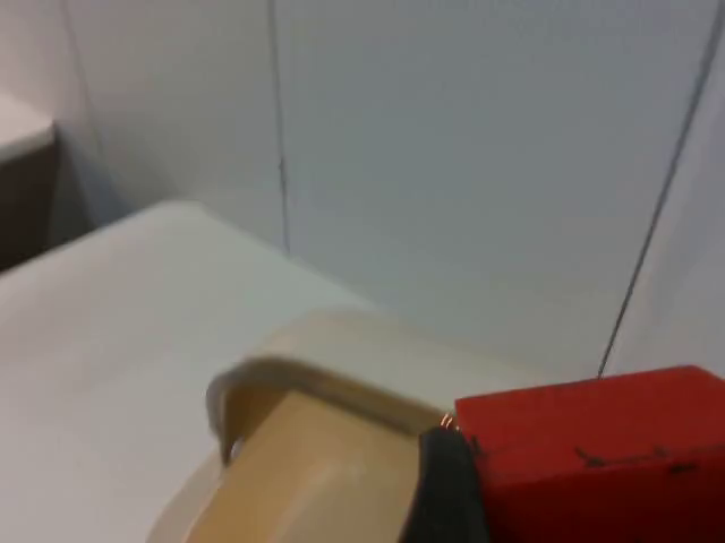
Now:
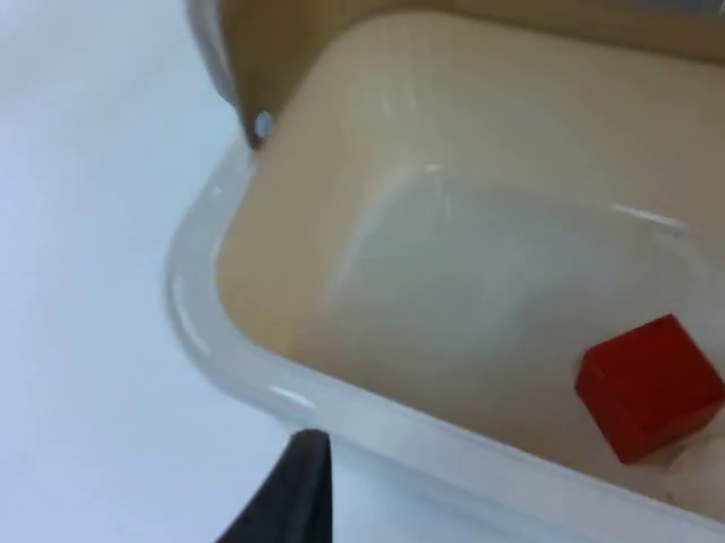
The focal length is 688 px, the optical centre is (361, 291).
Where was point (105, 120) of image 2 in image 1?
[92, 385]
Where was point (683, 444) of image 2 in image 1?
out of view
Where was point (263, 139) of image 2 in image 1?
[232, 455]
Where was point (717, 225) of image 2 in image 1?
out of view
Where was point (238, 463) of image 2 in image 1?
out of view
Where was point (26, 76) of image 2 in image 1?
[31, 335]
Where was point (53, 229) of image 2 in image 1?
[29, 478]
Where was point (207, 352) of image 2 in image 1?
out of view
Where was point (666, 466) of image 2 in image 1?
out of view
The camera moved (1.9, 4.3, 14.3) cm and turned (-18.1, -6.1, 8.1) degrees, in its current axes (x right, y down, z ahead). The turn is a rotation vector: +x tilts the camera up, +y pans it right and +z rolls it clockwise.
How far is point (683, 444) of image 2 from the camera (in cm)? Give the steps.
In image 1: out of view, so can't triangulate
Depth by eye: about 36.9 cm
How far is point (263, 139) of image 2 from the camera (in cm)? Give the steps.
In image 1: (232, 455)
Lens distortion: small
Corrected for the turn = (232, 455) rotated by (18.1, 6.1, -8.1) degrees = (318, 245)
Parallax in y = 245 - 139 = 106 px
Pixels from centre = 245 - 291 = -46 px
Depth = (focal length * move down - pixels from centre * move ahead) / parallax = (688 * 4.3 - (-46) * 14.3) / 106 = (2958.4 - (-657.8)) / 106 = 3616.2 / 106 = 34.1 cm
